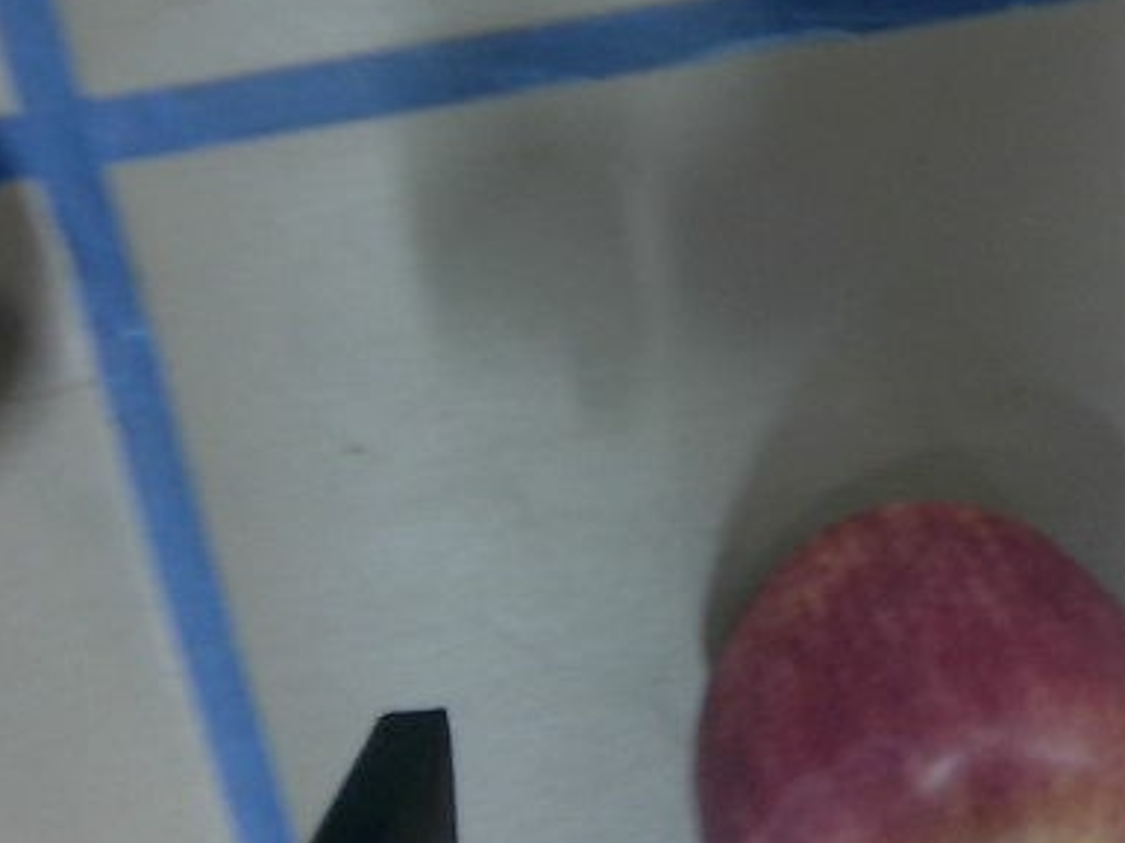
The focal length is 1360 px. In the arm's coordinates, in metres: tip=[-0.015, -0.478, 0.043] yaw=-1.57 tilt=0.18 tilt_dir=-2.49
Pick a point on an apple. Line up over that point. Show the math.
Apple: pixel (953, 756)
Spot straight below the gripper: (818, 599)
Gap right in the image ≈ 0.013 m
Gap up in the image ≈ -0.010 m
Image right, in the arm's axes = (cos(yaw), sin(yaw)) = (cos(-1.57), sin(-1.57)) = (0.001, -1.000)
Image up, in the arm's axes = (-sin(yaw), cos(yaw)) = (1.000, 0.001)
Move = gap right · image right + gap up · image up = 0.013 · (0.001, -1.000) + (-0.010) · (1.000, 0.001) = (-0.010, -0.013) m
Goal = tip + move = (-0.015, -0.478) + (-0.010, -0.013) = (-0.025, -0.491) m
Distance to move = √((-0.010)² + (-0.013)²) = 0.016 m
Lined up before the move (within 0.02 m)? 0.016 < 0.02, so yes
